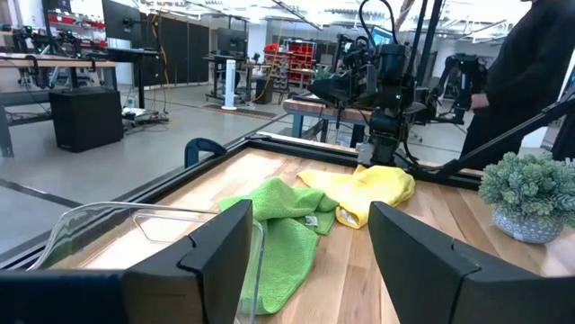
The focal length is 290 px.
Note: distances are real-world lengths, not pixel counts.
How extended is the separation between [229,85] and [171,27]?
1303 mm

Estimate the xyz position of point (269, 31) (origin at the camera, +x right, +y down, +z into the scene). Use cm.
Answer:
(-34.3, -218.4, 478.2)

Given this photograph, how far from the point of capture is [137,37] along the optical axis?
4096 mm

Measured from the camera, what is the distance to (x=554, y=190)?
0.426m

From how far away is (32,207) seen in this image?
1.846m

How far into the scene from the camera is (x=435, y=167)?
0.719 metres

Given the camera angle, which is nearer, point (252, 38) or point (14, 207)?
point (14, 207)

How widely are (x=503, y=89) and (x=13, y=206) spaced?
2.814m

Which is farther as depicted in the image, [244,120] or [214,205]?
[244,120]

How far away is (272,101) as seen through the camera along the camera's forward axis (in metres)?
5.137

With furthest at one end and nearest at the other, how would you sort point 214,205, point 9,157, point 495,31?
1. point 495,31
2. point 9,157
3. point 214,205

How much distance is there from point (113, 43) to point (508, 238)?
4.658 meters

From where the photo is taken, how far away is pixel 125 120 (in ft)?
11.784

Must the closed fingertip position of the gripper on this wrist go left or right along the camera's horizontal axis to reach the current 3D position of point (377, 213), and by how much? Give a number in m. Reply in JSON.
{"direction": "right", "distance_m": 0.020}

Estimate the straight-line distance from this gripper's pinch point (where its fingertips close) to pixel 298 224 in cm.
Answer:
29.2

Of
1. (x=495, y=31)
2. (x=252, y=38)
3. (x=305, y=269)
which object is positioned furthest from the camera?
(x=252, y=38)

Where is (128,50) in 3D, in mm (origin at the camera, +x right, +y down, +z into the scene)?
(-2035, -1428, 3626)

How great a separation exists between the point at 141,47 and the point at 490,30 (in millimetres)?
4820

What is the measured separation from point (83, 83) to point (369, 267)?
4160 mm

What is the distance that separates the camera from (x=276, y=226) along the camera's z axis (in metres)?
0.399

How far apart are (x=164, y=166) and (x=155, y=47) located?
2691 mm

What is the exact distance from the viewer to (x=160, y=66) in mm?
4690

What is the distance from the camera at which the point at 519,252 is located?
44.7 cm

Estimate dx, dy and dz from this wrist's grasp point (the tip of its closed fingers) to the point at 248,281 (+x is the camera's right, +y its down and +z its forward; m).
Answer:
(-0.056, 0.111, 0.214)

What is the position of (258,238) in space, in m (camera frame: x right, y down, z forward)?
(-0.040, 0.094, 0.370)

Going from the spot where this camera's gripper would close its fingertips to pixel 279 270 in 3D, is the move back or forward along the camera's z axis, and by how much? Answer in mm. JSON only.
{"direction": "forward", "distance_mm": 234}

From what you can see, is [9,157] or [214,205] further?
[9,157]
